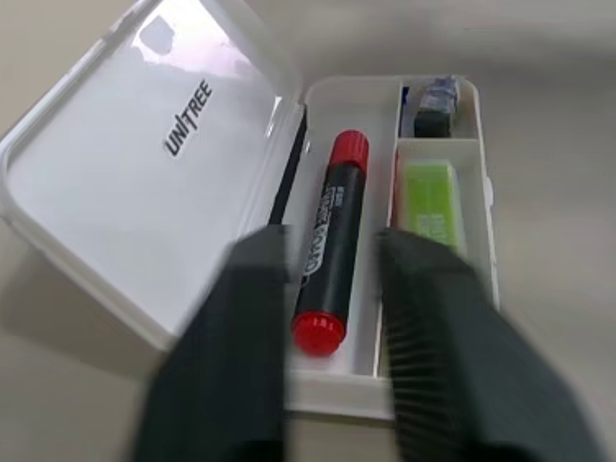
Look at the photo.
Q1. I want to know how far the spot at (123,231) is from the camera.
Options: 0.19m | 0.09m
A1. 0.19m

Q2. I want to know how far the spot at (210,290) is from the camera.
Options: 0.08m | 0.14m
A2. 0.08m

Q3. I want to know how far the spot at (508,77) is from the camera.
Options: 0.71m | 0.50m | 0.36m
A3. 0.36m

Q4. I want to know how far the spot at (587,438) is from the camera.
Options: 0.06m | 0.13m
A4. 0.06m

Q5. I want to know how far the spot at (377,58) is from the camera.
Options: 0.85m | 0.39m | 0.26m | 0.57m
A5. 0.39m

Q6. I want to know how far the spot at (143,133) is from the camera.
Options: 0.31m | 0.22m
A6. 0.22m

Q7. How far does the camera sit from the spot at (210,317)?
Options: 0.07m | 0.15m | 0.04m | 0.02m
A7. 0.07m

